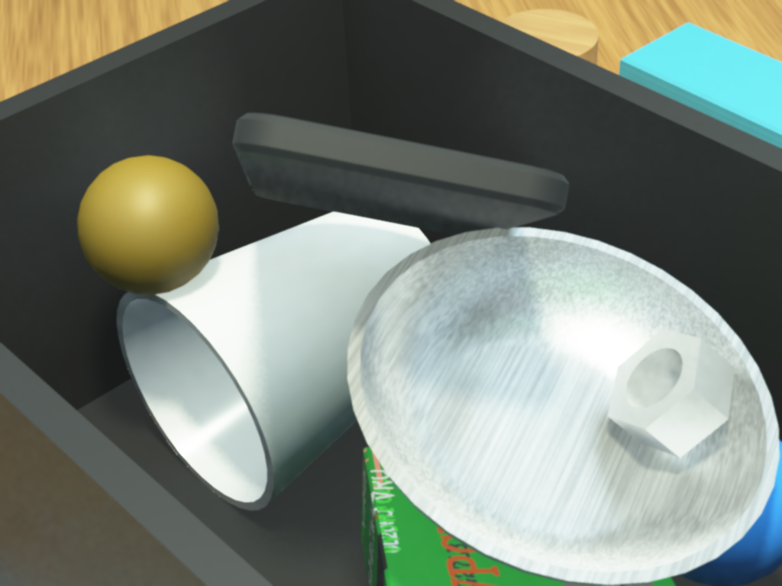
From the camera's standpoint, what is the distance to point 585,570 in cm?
29.5

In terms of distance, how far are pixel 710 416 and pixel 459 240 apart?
0.08 meters

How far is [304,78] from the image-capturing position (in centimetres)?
48.4

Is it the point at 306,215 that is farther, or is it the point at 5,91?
the point at 5,91

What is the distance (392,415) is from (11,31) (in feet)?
1.47

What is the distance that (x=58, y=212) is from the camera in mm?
436

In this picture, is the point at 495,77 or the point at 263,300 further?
the point at 495,77

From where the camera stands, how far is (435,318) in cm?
35.2

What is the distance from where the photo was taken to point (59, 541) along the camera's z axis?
0.34 metres

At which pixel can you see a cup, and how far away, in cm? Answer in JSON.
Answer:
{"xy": [266, 348], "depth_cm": 40.0}

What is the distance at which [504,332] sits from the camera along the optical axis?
36.1 cm

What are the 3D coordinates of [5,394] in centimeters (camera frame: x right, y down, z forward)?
(-8.6, 2.3, 31.5)

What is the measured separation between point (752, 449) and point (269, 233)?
226mm

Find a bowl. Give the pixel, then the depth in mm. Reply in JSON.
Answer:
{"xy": [529, 404], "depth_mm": 348}

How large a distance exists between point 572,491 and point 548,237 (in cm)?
6.8

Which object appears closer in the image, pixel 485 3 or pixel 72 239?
pixel 72 239

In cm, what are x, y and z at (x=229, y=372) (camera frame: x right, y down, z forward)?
(-4.5, 2.2, 39.3)

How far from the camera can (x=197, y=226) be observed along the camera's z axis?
39.0 cm

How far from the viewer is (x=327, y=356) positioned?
41.2 centimetres
